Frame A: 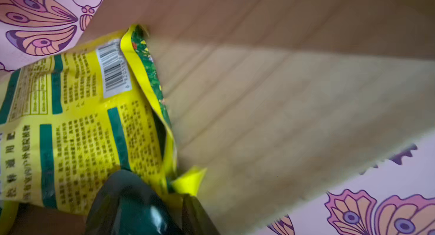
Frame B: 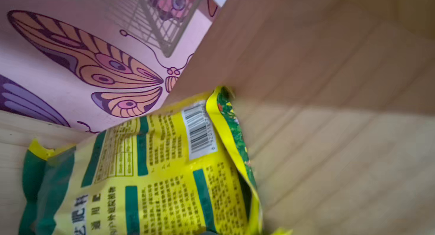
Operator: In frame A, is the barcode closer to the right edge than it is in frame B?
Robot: no
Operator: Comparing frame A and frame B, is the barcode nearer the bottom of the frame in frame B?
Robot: yes
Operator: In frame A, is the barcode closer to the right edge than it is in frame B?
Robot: no
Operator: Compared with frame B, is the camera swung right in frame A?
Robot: yes
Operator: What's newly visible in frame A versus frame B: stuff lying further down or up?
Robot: down
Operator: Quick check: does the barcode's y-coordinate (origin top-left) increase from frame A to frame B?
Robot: yes
